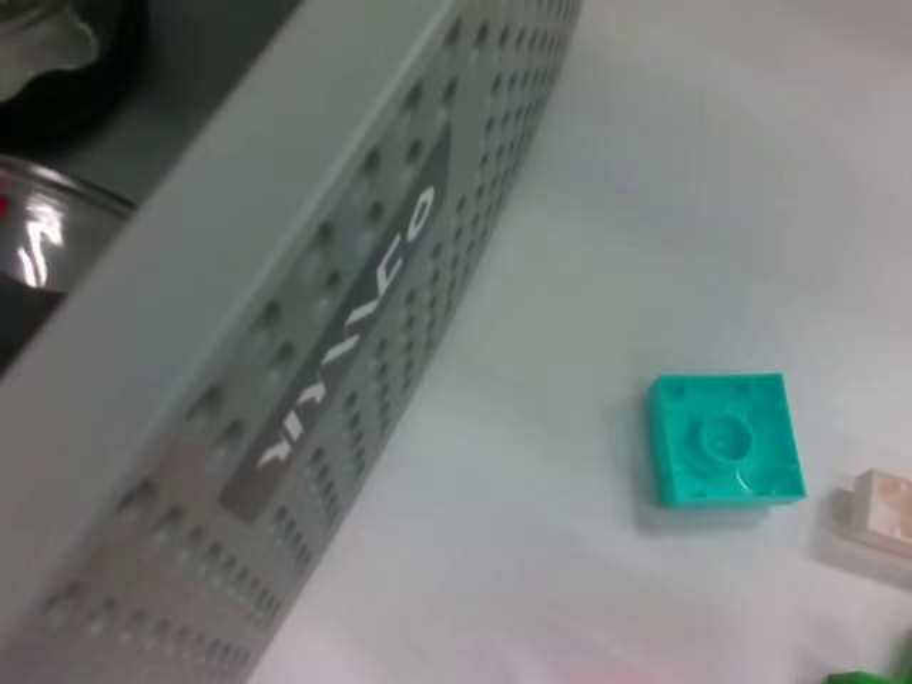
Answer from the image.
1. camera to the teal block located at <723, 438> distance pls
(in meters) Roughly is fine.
0.21
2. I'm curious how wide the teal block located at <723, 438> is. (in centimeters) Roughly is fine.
3
